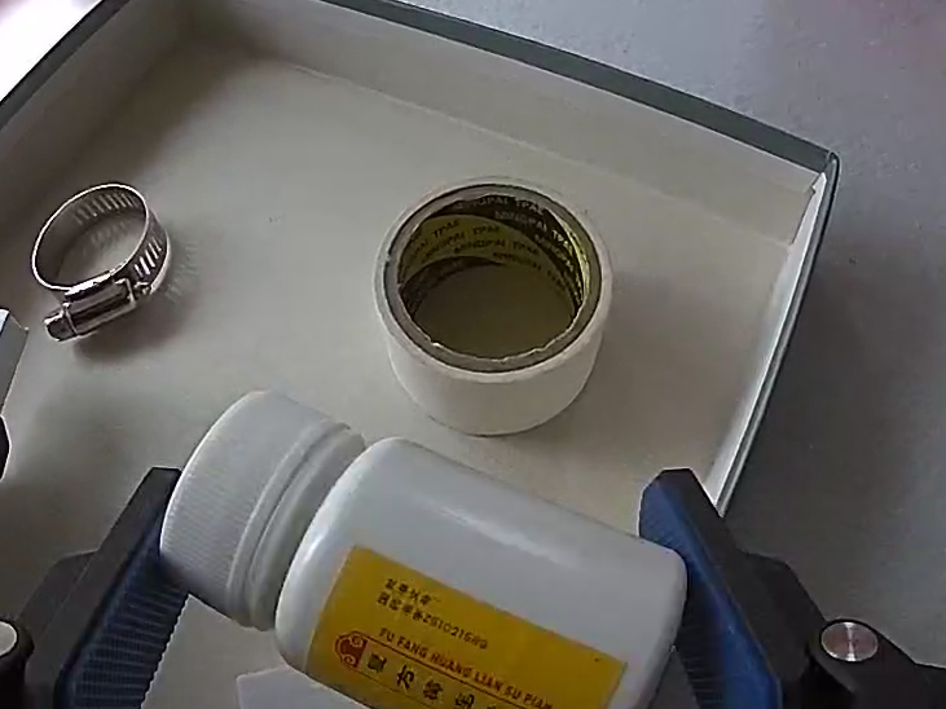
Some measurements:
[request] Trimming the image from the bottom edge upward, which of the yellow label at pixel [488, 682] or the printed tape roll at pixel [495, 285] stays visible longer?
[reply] the printed tape roll
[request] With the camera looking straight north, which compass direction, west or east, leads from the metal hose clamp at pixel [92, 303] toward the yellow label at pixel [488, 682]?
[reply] east
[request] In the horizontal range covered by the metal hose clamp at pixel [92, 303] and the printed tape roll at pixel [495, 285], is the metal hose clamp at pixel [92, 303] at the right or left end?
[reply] left
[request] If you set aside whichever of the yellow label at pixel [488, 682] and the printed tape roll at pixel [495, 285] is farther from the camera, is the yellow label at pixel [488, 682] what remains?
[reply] yes
